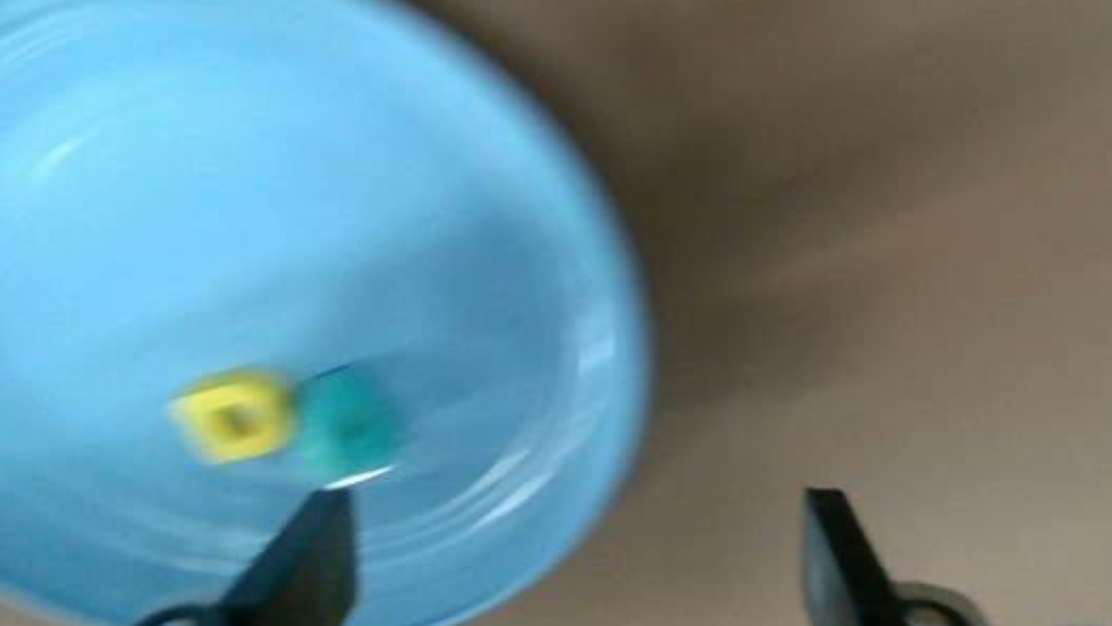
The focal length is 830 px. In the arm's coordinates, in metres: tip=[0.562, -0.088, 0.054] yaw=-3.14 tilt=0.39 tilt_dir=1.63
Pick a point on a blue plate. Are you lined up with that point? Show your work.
Blue plate: pixel (228, 160)
Going straight down, the gripper lands at: (585, 381)
Error right in the image ≈ -0.079 m
Error up in the image ≈ 0.055 m
Image right, in the arm's axes = (cos(yaw), sin(yaw)) = (cos(-3.14), sin(-3.14)) = (-1.000, -0.002)
Image up, in the arm's axes = (-sin(yaw), cos(yaw)) = (0.002, -1.000)
Move = error right × image right + error up × image up = -0.079 × (-1.000, -0.002) + 0.055 × (0.002, -1.000) = (0.079, -0.055) m
New position = tip + move = (0.562, -0.088) + (0.079, -0.055) = (0.641, -0.143) m
Length of the move = √(0.079² + (-0.055)²) = 0.096 m
Lined up (within 0.02 m)? 0.096 ≥ 0.02, so no
